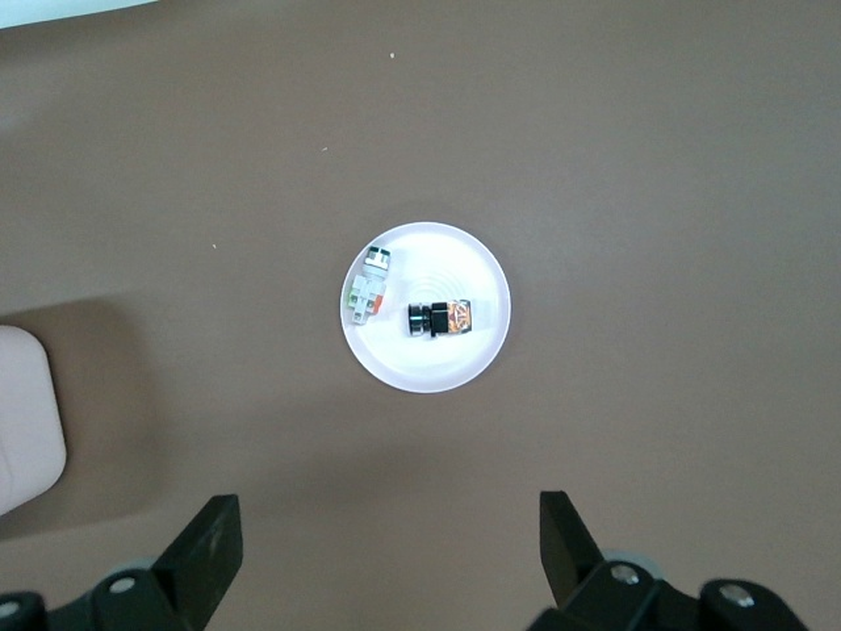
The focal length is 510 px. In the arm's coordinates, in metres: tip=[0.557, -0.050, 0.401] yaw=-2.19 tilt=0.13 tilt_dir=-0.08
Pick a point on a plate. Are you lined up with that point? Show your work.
Plate: at (423, 371)
Spot straight below the gripper: (435, 370)
Gap right in the picture ≈ -0.013 m
Gap up in the picture ≈ -0.001 m
Picture right, in the arm's axes = (cos(yaw), sin(yaw)) = (cos(-2.19), sin(-2.19)) = (-0.580, -0.814)
Picture up, in the arm's axes = (-sin(yaw), cos(yaw)) = (0.814, -0.580)
Move = gap right · picture right + gap up · picture up = -0.013 · (-0.580, -0.814) + (-0.001) · (0.814, -0.580) = (0.007, 0.011) m
New position = tip + move = (0.557, -0.050) + (0.007, 0.011) = (0.564, -0.039) m
Length of the move = √(0.007² + 0.011²) = 0.013 m
Lined up (within 0.02 m)? 0.013 < 0.02, so yes
